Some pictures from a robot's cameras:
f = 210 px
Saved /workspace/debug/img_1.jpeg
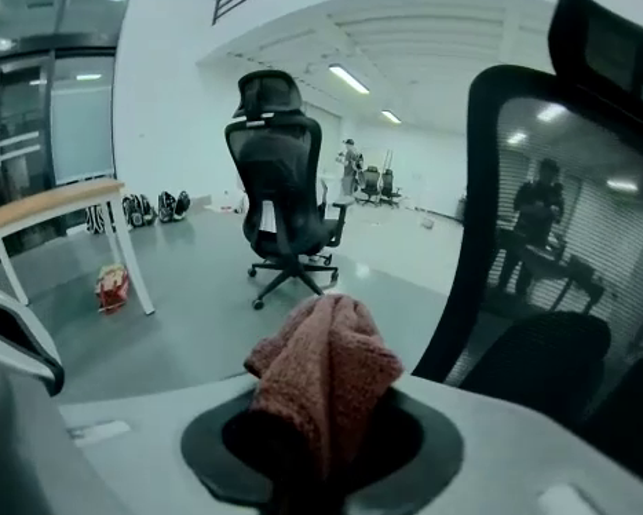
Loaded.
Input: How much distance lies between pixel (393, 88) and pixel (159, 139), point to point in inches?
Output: 162.5 inches
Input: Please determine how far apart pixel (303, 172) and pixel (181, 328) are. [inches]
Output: 40.3 inches or so.
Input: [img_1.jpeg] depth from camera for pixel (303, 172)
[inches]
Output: Somewhere near 34.2 inches.
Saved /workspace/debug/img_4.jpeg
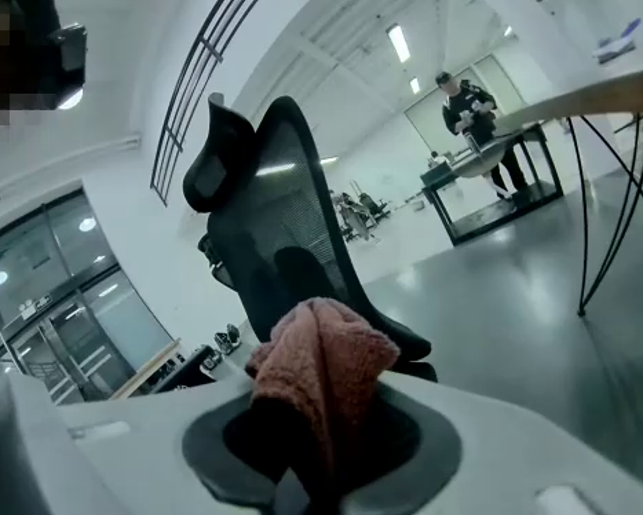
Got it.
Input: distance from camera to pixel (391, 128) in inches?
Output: The camera is 213.4 inches from pixel (391, 128).
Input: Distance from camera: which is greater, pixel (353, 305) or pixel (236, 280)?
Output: Pixel (236, 280) is the farther one.
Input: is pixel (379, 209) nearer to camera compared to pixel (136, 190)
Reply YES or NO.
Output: NO.
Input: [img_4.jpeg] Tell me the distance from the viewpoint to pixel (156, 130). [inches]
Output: Estimated at 111.4 inches.
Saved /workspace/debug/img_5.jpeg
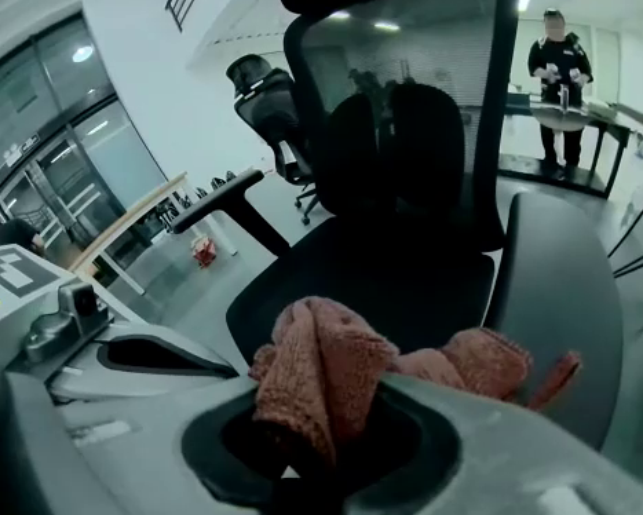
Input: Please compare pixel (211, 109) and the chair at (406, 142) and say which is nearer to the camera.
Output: Closer: the chair at (406, 142)
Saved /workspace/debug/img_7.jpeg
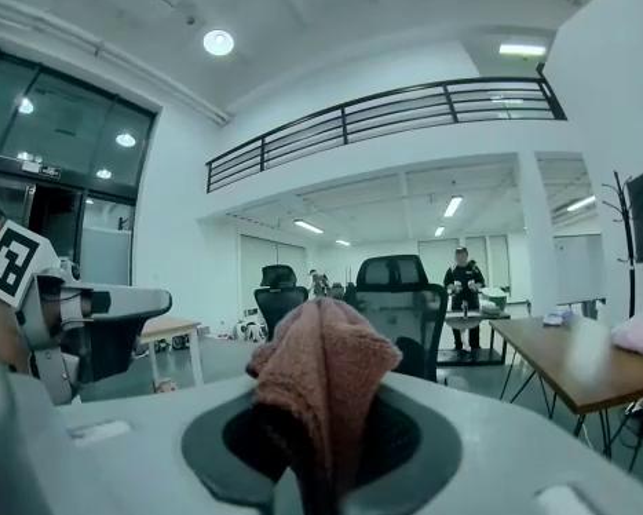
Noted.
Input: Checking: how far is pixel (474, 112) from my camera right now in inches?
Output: It's roughly 79.9 inches from the lens.
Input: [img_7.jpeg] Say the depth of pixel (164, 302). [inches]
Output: Maybe 7.0 inches.
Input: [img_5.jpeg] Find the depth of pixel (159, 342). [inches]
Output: 4.3 inches, roughly.
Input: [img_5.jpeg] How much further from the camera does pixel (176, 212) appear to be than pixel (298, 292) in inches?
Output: It's 96.4 inches deeper.
